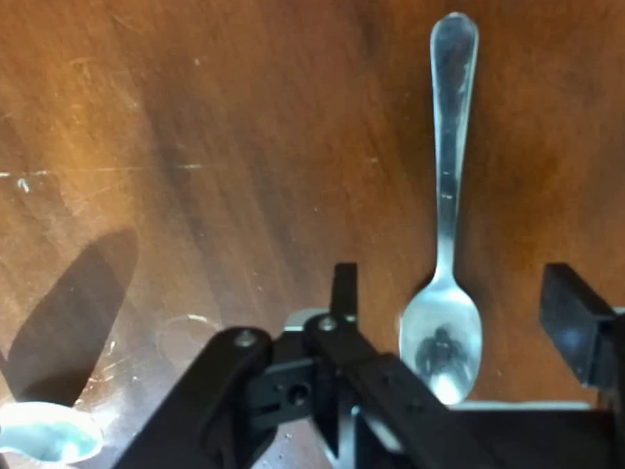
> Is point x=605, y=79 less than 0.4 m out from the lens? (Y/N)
Y
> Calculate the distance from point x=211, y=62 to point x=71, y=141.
I'd say 5.7 cm.
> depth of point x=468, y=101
Estimated at 15.6 cm.
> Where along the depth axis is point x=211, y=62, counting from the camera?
Around 16.2 cm.
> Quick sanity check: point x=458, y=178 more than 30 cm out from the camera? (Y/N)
N
